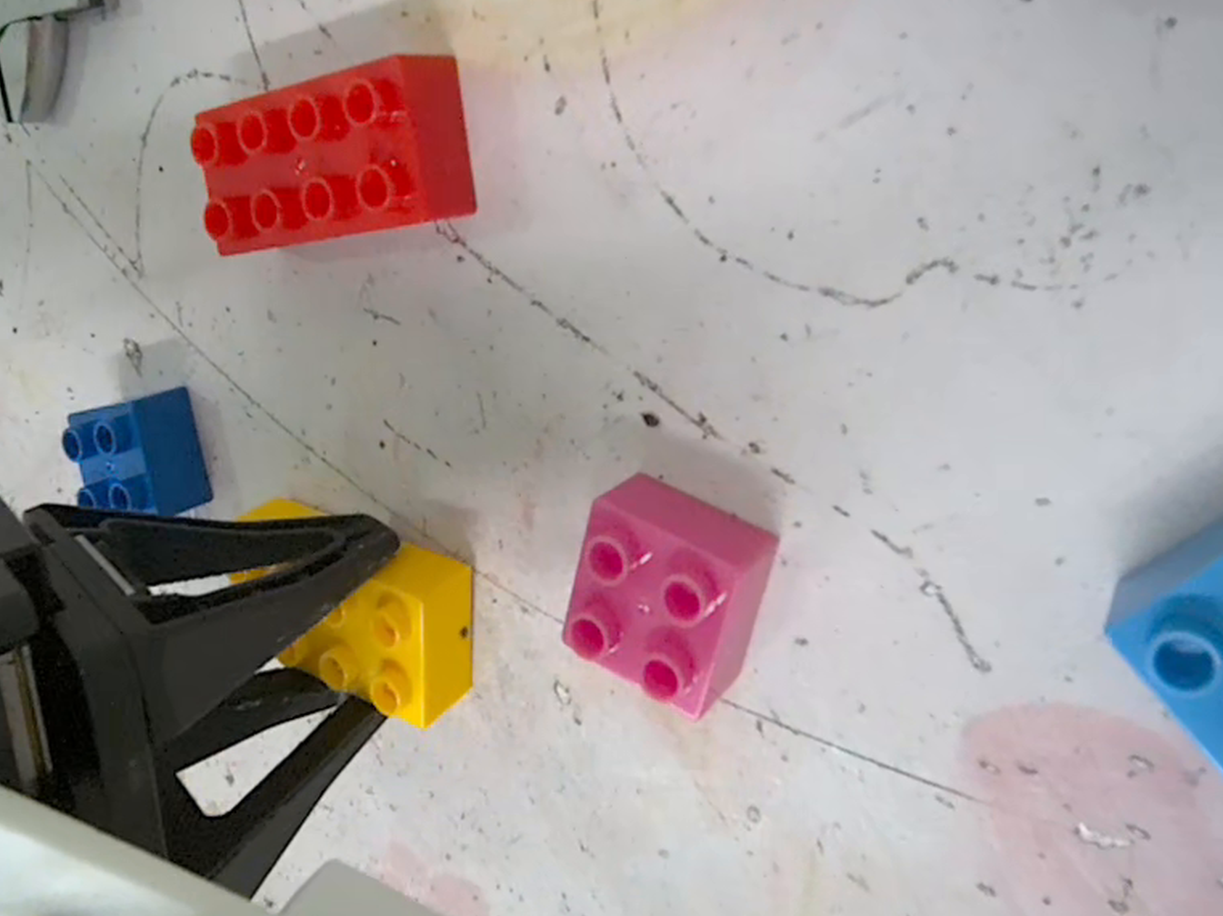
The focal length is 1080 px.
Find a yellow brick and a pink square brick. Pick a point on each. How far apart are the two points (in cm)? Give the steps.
Yellow brick: at (426, 613), depth ~ 24.3 cm
Pink square brick: at (666, 588), depth ~ 19.9 cm
Gap in the image plane ~ 4.7 cm
Depth gap = 24.3 - 19.9 = 4.4 cm
Distance = sqrt(gap in the image plane**2 + depth gap**2) = sqrt(4.7**2 + 4.4**2) = 6.4 cm
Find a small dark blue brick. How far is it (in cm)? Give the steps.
Position in the image: (142, 449)
Edges: (80, 473), (201, 442)
Span in pixels = sqrt((201 - 80)**2 + (473 - 442)**2) = 125 px
Actual span ~ 3.6 cm
Depth = focal length * actual span / span in pixels = 1080 * 3.6 / 125 = 31.1 cm
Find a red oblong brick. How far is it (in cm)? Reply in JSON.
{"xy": [333, 151], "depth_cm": 23.2}
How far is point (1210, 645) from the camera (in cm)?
14.9
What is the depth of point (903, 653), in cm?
20.0
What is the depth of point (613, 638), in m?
0.210
